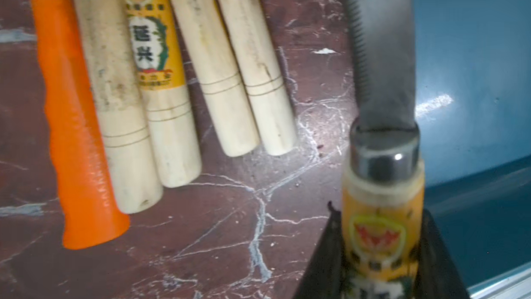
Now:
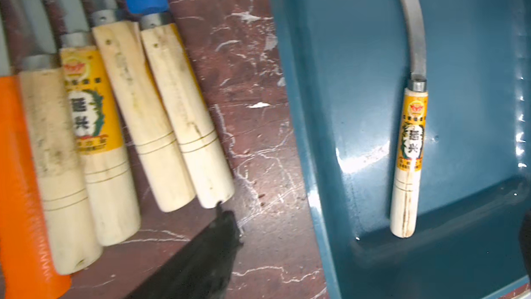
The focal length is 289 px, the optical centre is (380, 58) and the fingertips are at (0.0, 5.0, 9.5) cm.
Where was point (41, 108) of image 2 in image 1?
[101, 34]
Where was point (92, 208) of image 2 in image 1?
[155, 148]
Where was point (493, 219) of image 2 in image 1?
out of view
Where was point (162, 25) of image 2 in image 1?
out of view
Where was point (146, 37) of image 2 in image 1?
out of view
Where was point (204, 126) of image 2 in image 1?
[274, 68]
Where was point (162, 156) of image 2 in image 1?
[230, 97]
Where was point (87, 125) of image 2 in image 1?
[151, 57]
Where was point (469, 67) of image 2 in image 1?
out of view
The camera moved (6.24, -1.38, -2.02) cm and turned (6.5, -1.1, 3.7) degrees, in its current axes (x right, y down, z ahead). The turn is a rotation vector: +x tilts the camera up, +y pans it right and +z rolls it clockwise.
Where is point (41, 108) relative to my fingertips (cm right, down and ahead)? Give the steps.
Match in image 1: (101, 34)
Lens distortion: small
Corrected for the turn = (101, 34) rotated by (-6.5, 1.1, -3.7) degrees = (111, 85)
Disparity in x = 111 − 41 = 70 px
Pixels from centre = 111 − 380 = -269 px
Depth = (focal length × move right − pixels from centre × move ahead) / disparity = (289 × 6.24 − (-269) × (-2.02)) / 70 = (1803.36 − 543.38) / 70 = 1259.98 / 70 = 18.0 cm
Right of the camera ≈ -21.2 cm
Down from the camera ≈ 2.9 cm
From the fingertips = (right, down, depth) − fingertips = (-21.2, 2.9, 18.0) − (0.0, 5.0, 9.5) = (-21.2, -2.1, 8.5) cm
Would closing now pinch that exact spot? no
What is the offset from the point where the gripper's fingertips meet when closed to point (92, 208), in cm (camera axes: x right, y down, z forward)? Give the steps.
Match in image 1: (155, 148)
Lens distortion: small
Corrected for the turn = (155, 148) rotated by (-6.5, 1.1, -3.7) degrees = (161, 199)
Disparity in x = 161 − 92 = 69 px
Pixels from centre = 161 − 380 = -219 px
Depth = (focal length × move right − pixels from centre × move ahead) / disparity = (289 × 6.24 − (-219) × (-2.02)) / 69 = (1803.36 − 442.38) / 69 = 1360.98 / 69 = 19.7 cm
Right of the camera ≈ -19.7 cm
Down from the camera ≈ 9.6 cm
From the fingertips = (right, down, depth) − fingertips = (-19.7, 9.6, 19.7) − (0.0, 5.0, 9.5) = (-19.7, 4.6, 10.2) cm
Would closing now pinch that exact spot? no
